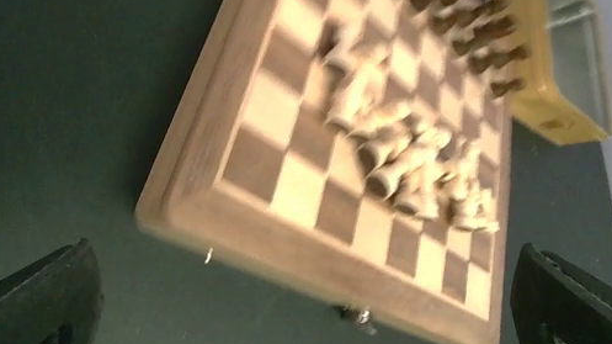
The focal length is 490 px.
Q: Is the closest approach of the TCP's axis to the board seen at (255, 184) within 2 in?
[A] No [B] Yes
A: [A] No
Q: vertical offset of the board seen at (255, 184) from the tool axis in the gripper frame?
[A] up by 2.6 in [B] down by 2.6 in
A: [B] down by 2.6 in
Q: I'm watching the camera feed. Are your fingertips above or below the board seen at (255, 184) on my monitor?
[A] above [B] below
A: [B] below
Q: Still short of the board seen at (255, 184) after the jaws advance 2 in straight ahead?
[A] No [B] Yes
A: [B] Yes
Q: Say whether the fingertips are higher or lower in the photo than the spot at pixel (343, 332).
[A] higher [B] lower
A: [A] higher
